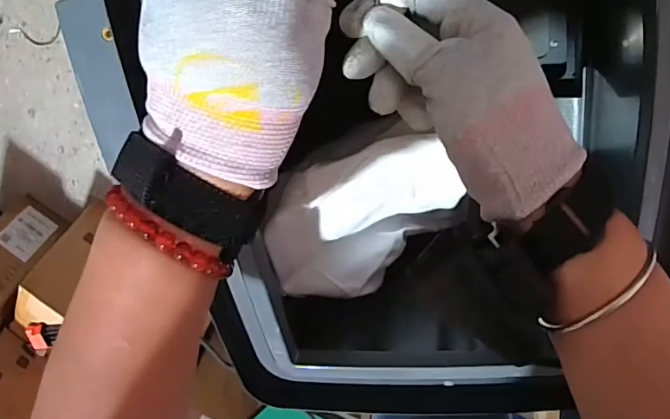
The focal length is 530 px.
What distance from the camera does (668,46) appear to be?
0.749ft

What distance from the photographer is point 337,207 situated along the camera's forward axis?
0.431 meters

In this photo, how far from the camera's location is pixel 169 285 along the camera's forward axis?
0.671ft

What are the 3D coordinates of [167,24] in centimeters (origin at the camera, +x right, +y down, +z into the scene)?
(-6.2, -6.7, 18.0)

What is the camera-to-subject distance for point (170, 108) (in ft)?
0.639

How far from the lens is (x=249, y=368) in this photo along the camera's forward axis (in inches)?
16.00

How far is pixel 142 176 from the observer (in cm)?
19.4

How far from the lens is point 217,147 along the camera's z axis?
0.198m

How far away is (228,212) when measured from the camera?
0.213m

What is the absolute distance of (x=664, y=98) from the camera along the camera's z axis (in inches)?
9.58
